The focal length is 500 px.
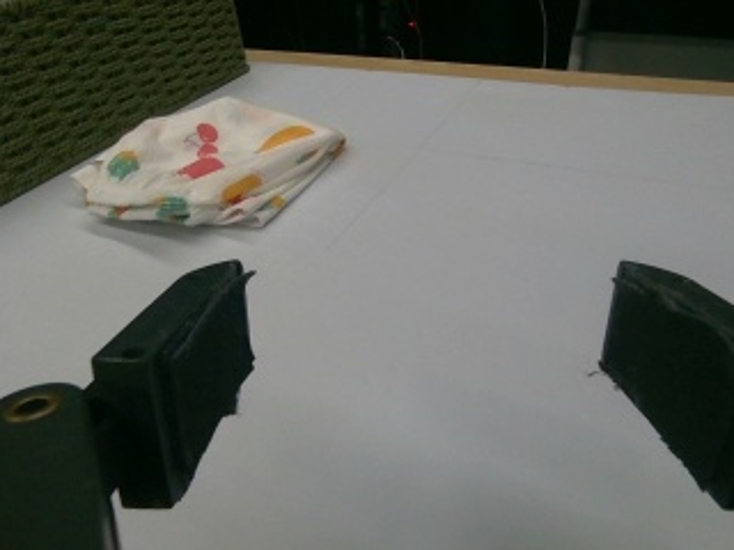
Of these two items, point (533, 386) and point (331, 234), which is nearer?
point (533, 386)

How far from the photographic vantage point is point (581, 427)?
182 mm

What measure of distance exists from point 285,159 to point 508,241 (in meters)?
0.16

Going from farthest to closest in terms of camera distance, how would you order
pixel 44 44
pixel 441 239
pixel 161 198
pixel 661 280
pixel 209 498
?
1. pixel 44 44
2. pixel 161 198
3. pixel 441 239
4. pixel 209 498
5. pixel 661 280

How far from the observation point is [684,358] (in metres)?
0.08

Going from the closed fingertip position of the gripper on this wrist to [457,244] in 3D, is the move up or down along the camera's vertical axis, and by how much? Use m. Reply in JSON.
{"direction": "up", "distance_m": 0.024}

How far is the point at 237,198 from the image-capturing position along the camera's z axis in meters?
0.31

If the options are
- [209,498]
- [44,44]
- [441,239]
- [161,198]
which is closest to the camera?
[209,498]

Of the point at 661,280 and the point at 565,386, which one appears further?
the point at 565,386

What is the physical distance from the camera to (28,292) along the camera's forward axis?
11.12 inches

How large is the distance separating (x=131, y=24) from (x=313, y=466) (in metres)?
0.40

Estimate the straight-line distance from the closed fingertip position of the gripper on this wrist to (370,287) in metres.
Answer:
0.14

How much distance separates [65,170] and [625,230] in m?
0.40

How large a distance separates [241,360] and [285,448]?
104mm

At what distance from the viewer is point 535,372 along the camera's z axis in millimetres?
203

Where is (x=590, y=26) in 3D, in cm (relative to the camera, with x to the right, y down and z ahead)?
(69.5, -77.3, 150.8)

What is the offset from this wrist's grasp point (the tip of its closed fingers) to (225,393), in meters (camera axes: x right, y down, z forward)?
(-0.039, 0.015, -0.022)

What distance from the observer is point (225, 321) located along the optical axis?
0.292ft

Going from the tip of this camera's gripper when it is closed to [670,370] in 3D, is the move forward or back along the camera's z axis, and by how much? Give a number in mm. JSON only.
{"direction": "back", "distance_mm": 31}

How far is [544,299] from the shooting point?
0.771ft

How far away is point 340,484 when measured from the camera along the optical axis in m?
0.18

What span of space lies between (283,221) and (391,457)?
173 millimetres

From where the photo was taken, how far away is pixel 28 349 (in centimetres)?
24.8

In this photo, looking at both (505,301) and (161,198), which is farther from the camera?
(161,198)

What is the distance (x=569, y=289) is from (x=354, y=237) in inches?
4.77

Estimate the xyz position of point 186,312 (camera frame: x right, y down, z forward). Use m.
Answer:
(-0.028, 0.006, 0.079)

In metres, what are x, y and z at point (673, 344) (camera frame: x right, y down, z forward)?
(0.051, 0.012, 0.080)
